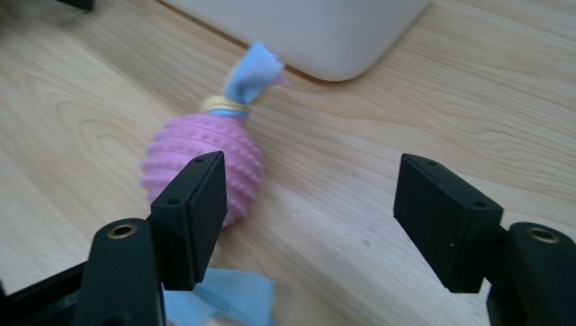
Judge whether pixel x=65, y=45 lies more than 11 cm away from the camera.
Yes.
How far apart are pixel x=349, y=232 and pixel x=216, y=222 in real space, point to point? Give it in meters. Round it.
About 0.09 m.
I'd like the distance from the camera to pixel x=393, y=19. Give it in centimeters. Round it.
About 20 cm.
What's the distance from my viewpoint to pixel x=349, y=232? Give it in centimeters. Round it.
About 16 cm.
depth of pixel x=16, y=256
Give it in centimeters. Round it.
About 16 cm.
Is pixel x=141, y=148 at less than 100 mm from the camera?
No.
